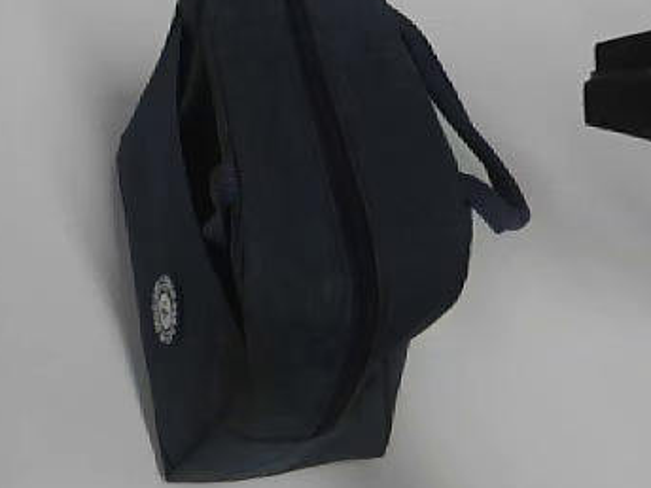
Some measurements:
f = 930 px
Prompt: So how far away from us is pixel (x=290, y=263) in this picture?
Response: 38.1 cm

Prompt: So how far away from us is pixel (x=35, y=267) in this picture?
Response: 54.0 cm

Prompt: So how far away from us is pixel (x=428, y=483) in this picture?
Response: 52.1 cm

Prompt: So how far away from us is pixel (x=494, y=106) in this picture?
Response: 69.5 cm

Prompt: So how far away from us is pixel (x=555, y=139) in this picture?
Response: 68.9 cm

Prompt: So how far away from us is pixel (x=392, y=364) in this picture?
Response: 46.1 cm

